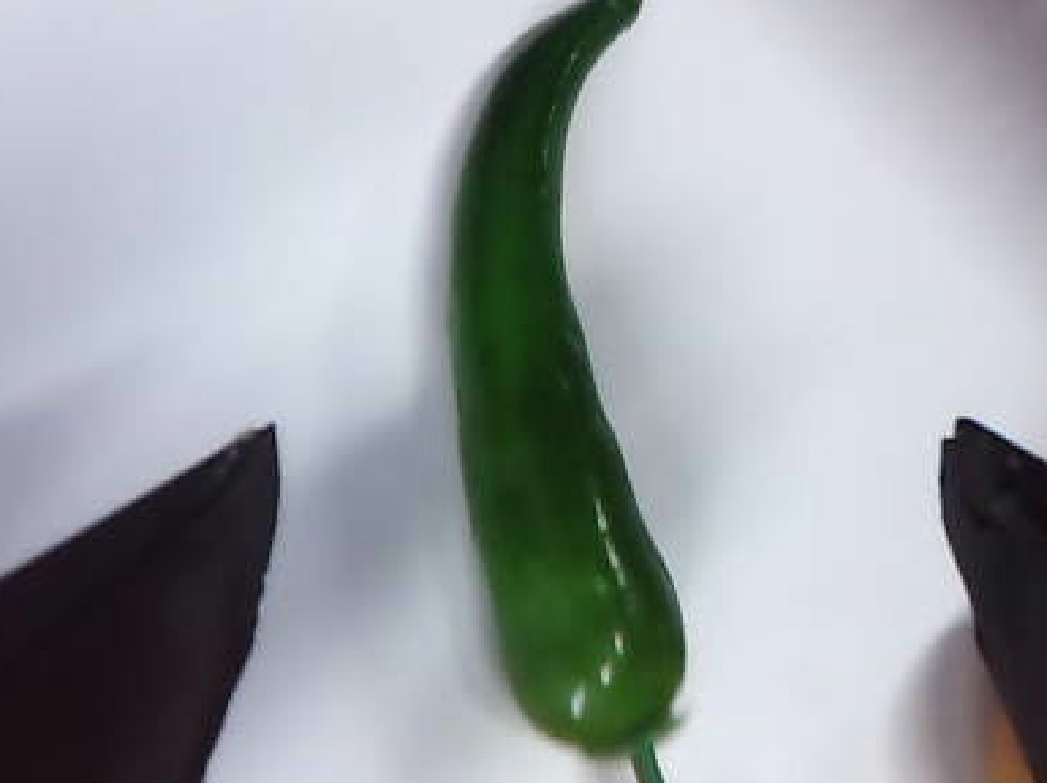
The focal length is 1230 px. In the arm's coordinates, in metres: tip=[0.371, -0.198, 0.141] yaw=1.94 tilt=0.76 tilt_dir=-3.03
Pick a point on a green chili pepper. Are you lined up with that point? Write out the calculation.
Green chili pepper: at (539, 436)
Spot straight below the gripper: (499, 556)
Error right in the image ≈ 0.007 m
Error up in the image ≈ 0.021 m
Image right, in the arm's axes = (cos(yaw), sin(yaw)) = (cos(1.94), sin(1.94)) = (-0.361, 0.933)
Image up, in the arm's axes = (-sin(yaw), cos(yaw)) = (-0.933, -0.361)
Move = error right * image right + error up * image up = 0.007 * (-0.361, 0.933) + 0.021 * (-0.933, -0.361) = (-0.022, -0.001) m
Goal = tip + move = (0.371, -0.198) + (-0.022, -0.001) = (0.349, -0.199) m
Length of the move = sqrt((-0.022)^2 + (-0.001)^2) = 0.022 m
Lined up (within 0.02 m)? 0.022 >= 0.02, so no
